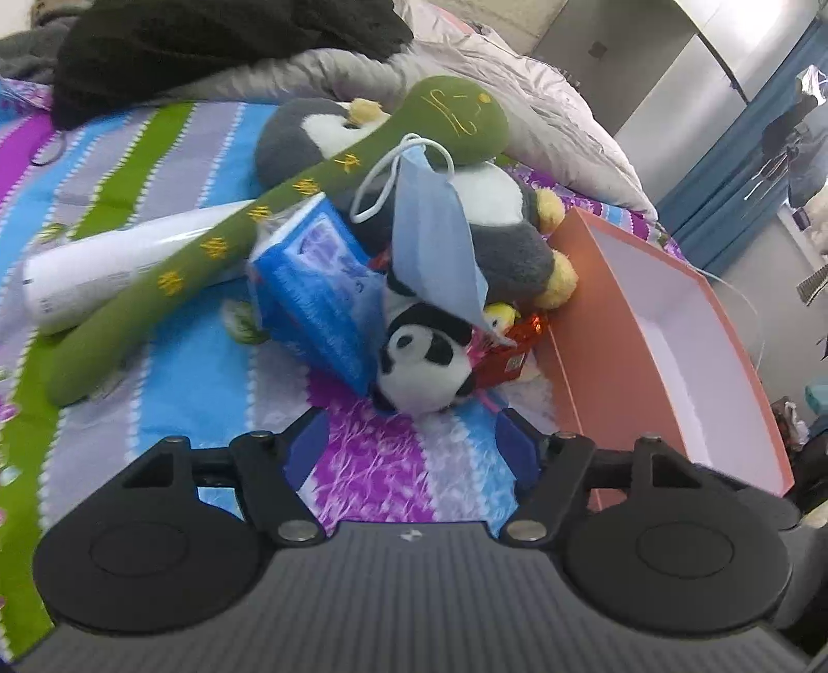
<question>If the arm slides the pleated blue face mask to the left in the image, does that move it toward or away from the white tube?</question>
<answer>Toward.</answer>
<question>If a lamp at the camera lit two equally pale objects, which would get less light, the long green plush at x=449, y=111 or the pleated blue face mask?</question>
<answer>The long green plush.</answer>
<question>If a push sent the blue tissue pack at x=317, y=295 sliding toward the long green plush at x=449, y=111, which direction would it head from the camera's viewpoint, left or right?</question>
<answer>Right.</answer>
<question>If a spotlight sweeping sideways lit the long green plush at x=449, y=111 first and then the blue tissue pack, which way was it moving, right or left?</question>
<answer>Left.</answer>
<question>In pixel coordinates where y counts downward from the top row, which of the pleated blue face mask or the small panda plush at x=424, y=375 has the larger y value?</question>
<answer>The small panda plush.</answer>
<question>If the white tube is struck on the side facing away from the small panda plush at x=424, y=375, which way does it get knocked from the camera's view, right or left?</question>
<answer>Right.</answer>
